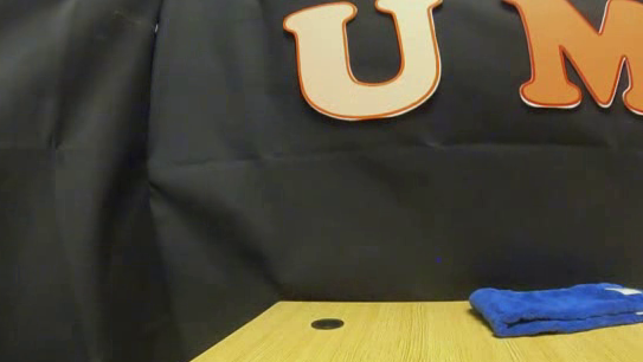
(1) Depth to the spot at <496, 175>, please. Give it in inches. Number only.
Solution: 25.7
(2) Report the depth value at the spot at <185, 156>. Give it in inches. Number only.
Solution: 30.2
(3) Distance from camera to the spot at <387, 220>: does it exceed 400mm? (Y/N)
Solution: Y
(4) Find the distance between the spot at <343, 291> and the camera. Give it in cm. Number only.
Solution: 74.2
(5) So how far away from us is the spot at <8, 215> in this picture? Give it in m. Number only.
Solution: 0.406
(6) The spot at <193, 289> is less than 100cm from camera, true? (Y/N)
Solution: Y
